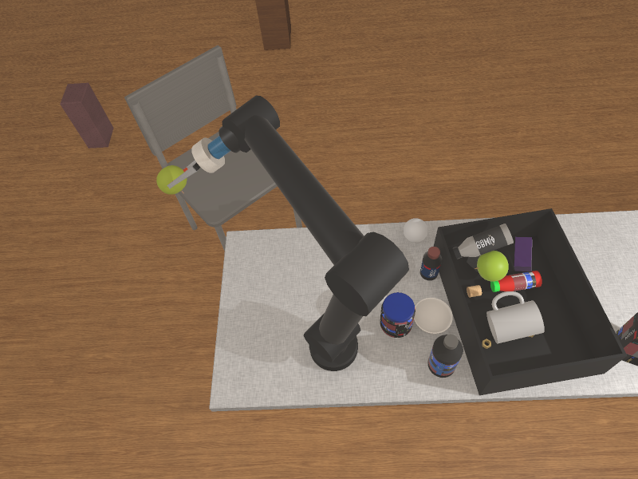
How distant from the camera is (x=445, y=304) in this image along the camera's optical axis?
127.3 cm

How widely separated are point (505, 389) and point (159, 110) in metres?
1.56

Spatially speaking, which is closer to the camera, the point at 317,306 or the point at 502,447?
the point at 317,306

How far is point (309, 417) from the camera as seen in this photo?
2.00 m

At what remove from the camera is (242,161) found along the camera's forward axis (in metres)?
2.15

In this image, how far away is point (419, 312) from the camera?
4.212 ft

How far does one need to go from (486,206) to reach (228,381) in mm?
1727

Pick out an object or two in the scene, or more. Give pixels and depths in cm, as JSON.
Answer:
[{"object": "bottle", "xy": [484, 242], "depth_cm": 123.5}, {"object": "bowl", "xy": [433, 315], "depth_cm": 128.1}, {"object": "ball", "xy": [415, 230], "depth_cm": 135.7}]

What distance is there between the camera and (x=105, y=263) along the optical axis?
96.84 inches

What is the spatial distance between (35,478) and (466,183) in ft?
7.56

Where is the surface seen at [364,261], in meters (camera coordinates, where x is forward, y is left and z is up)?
(0.760, -0.069, -0.033)

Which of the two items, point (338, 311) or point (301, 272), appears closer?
point (338, 311)

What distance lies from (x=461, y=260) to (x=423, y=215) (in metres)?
1.15

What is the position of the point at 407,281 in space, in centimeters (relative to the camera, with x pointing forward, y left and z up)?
(134.4, -23.6, -11.2)

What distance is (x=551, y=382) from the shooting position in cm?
116.7

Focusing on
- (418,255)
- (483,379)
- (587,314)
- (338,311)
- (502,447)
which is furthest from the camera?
(502,447)

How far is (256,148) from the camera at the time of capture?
1.07 m

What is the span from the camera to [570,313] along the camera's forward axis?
4.140ft
